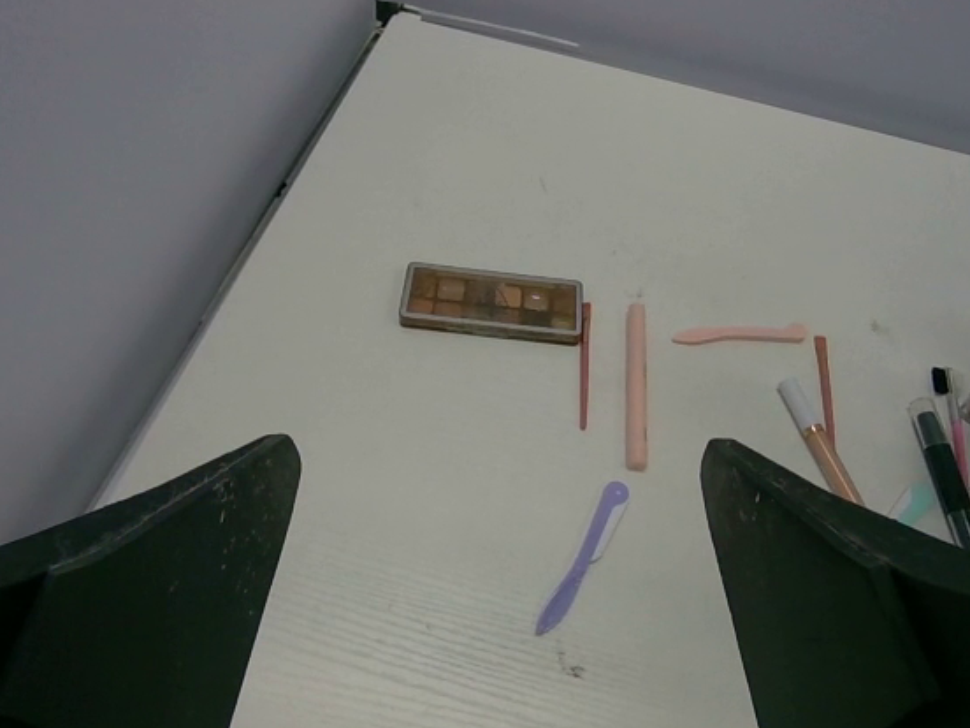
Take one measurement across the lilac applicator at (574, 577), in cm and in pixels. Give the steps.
Actual size ~ 10.3 cm
Edges: (546, 633), (621, 484)
Size in pixels = sqrt((621 - 546)**2 + (633 - 484)**2) = 167 px
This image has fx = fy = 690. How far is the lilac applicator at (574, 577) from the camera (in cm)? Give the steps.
Depth = focal length * actual size / size in pixels = 690 * 10.3 / 167 = 42.6 cm
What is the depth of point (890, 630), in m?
0.074
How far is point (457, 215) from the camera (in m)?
0.547
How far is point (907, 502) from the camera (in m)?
0.452
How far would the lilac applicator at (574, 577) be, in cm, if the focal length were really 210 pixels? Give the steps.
Depth = focal length * actual size / size in pixels = 210 * 10.3 / 167 = 13.0 cm
